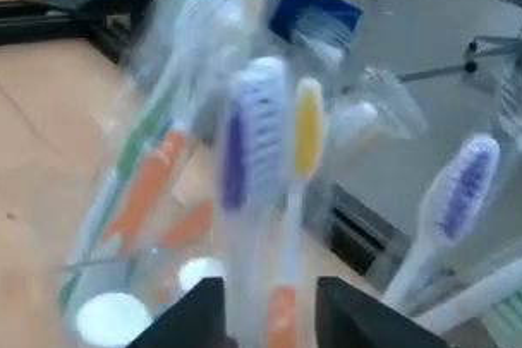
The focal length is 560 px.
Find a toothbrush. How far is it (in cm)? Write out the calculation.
Position in the image: (455, 194)
Opposite edges: (420, 211), (466, 234)
Apparent span = √((466 - 420)² + (234 - 211)²) = 51 px
Physical span ≈ 1.3 cm
Depth = focal length × physical span / apparent span = 560 × 1.3 / 51 = 14.3 cm
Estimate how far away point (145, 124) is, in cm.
24.1
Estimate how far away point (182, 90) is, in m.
0.227
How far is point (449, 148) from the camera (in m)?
2.254
